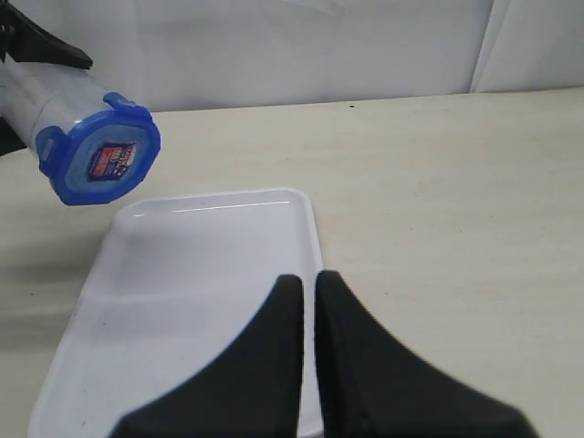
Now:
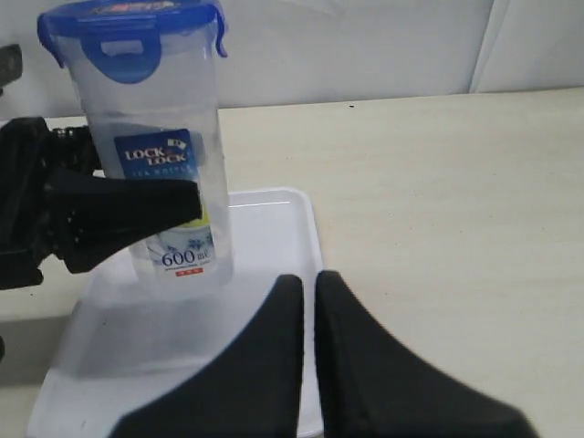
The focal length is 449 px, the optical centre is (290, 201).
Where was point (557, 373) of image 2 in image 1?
[555, 373]
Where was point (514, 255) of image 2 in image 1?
[513, 255]
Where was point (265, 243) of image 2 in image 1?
[265, 242]
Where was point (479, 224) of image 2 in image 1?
[478, 224]
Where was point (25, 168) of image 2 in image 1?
moved
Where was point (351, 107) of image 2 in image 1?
[351, 107]
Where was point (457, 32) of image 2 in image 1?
[458, 32]
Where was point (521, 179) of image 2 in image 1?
[520, 179]
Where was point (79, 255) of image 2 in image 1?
moved
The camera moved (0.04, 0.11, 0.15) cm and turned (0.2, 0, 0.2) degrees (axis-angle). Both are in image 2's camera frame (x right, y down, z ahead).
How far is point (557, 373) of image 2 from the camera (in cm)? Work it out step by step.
In image 1: (555, 373)
Lens distortion: small
Without the rotation = (555, 373) rotated by (-0.2, 0, -0.2) degrees = (556, 374)
Parallax in x = 556 − 557 = -1 px, too small to triangulate
Depth by eye ≈ 29.7 cm
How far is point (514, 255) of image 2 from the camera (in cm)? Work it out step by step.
In image 1: (513, 255)
Lens distortion: small
Without the rotation = (513, 255) rotated by (-0.2, 0, -0.2) degrees = (513, 256)
Parallax in x = 513 − 514 = -1 px, too small to triangulate
Depth by eye ≈ 39.2 cm
